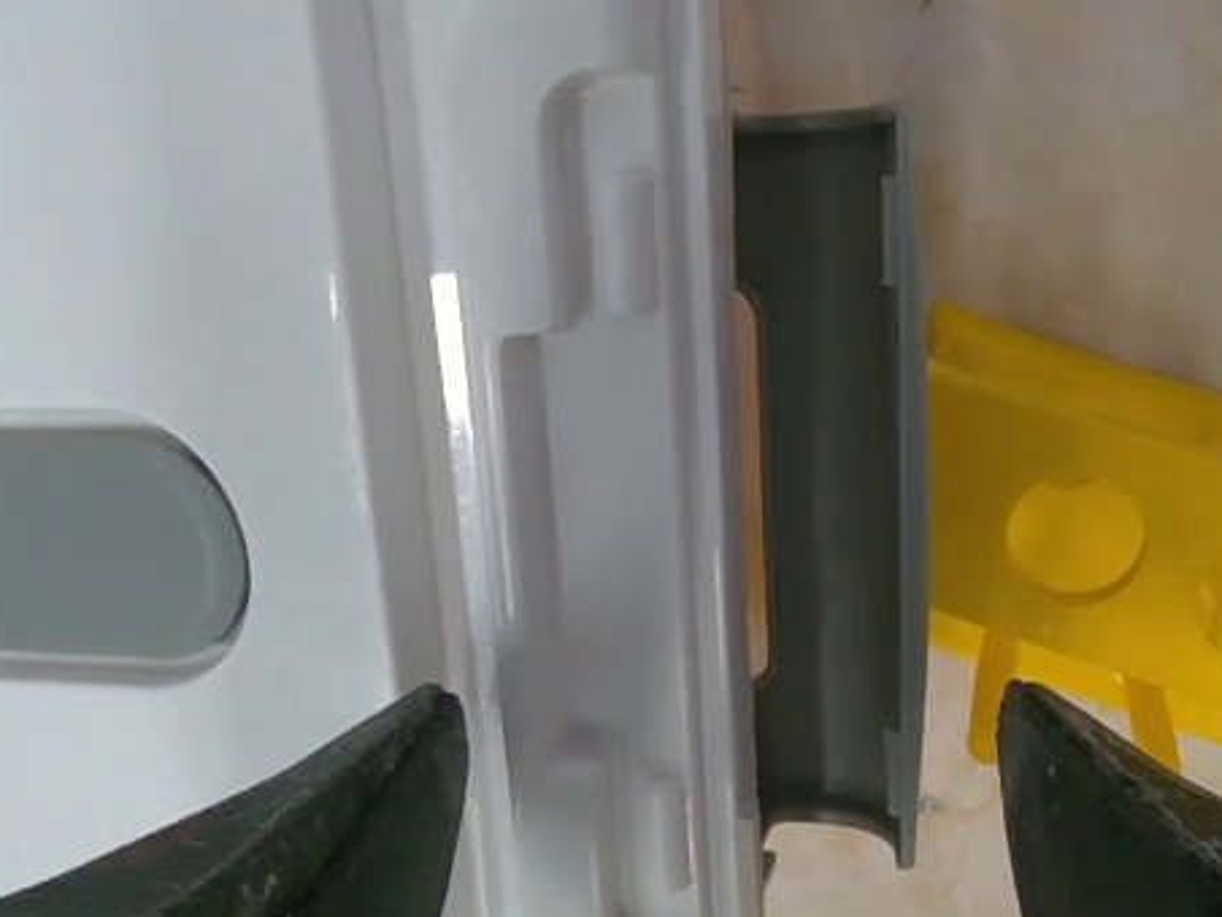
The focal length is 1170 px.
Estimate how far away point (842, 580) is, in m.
0.163
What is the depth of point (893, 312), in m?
0.152
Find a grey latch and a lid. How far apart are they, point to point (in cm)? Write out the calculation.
Grey latch: at (823, 193), depth ~ 14.9 cm
Lid: at (114, 171), depth ~ 13.6 cm
Difference across the image ~ 8.4 cm
Depth difference = 14.9 - 13.6 = 1.3 cm
Straight-line distance = sqrt(difference across the image**2 + depth difference**2) = sqrt(8.4**2 + 1.3**2) = 8.5 cm
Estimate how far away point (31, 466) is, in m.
0.151
